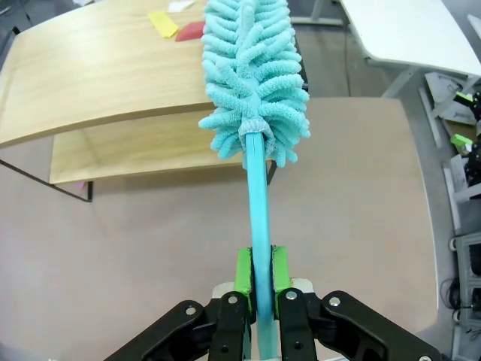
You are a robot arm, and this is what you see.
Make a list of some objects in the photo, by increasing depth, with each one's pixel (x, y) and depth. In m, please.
1. red paper piece: [194, 30]; 0.250 m
2. yellow paper piece: [166, 26]; 0.254 m
3. white table: [416, 34]; 0.713 m

